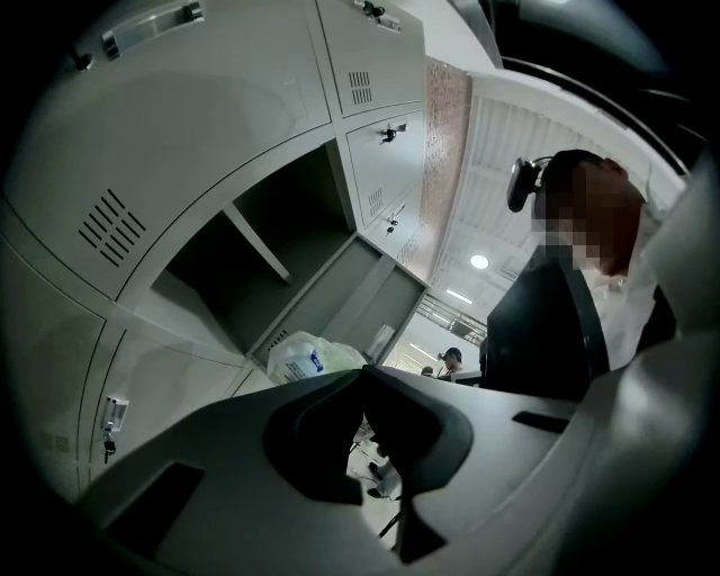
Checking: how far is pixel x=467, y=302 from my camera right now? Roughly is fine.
Approx. 5.5 m
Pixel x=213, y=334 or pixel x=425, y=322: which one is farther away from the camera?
Pixel x=425, y=322
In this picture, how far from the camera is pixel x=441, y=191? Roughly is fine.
Approx. 2.4 m
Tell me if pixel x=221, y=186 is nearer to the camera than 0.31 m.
Yes
